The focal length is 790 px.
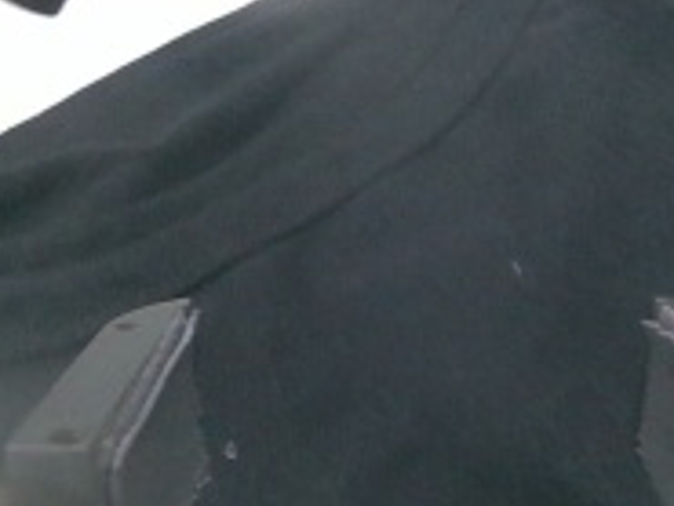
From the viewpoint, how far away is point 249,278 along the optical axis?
18.6 cm

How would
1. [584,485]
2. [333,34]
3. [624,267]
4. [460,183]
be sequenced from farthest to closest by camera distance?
[333,34]
[460,183]
[624,267]
[584,485]

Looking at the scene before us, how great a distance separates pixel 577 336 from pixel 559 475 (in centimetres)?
3.1

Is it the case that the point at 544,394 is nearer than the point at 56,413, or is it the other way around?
the point at 56,413

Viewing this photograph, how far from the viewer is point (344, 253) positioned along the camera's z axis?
0.609ft

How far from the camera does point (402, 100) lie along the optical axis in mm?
216

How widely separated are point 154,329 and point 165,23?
19.3cm

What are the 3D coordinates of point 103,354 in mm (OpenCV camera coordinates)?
(-26, 11, 87)

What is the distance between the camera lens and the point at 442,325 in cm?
16.8

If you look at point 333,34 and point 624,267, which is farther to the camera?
point 333,34

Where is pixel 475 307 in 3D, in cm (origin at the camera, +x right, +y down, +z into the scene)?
(3.0, 1.2, 16.9)

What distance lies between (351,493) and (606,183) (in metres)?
0.093

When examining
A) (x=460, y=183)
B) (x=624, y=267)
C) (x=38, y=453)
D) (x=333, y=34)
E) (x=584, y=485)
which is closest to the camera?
(x=38, y=453)

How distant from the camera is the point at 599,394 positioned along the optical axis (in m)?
0.150

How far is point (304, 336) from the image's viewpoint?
0.173 m

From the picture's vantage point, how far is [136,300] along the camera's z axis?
0.188 meters

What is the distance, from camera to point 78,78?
253 millimetres

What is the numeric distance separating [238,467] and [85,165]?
99 millimetres

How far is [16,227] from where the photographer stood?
0.205m

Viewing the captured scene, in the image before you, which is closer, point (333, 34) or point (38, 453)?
point (38, 453)

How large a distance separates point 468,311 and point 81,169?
4.33 inches

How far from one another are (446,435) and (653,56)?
0.118 metres

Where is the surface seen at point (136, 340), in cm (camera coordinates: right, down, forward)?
(-2.3, 1.0, 9.0)
